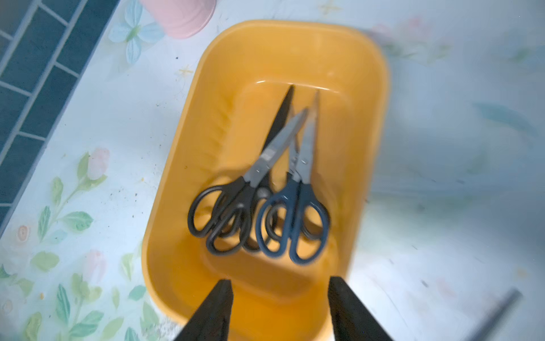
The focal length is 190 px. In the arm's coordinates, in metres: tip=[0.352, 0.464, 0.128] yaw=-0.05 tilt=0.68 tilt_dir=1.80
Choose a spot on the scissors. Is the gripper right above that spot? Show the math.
Scissors: at (296, 197)
Spot straight below the gripper: (294, 251)
Offset right in the picture ~ 0.002 m
Offset up in the picture ~ 0.047 m
Picture right, in the arm's axes = (cos(yaw), sin(yaw)) = (cos(-0.05), sin(-0.05)) = (0.999, -0.050)
Picture up, in the arm's axes = (-sin(yaw), cos(yaw)) = (0.050, 0.999)
Move = offset right * picture right + offset up * picture up = 0.002 * (0.999, -0.050) + 0.047 * (0.050, 0.999) = (0.004, 0.047) m
Target = tip + move = (0.352, 0.464) + (0.004, 0.047) = (0.356, 0.511) m
Distance to move = sqrt(0.004**2 + 0.047**2) = 0.047 m
Lined up (within 0.02 m)? 0.047 >= 0.02, so no
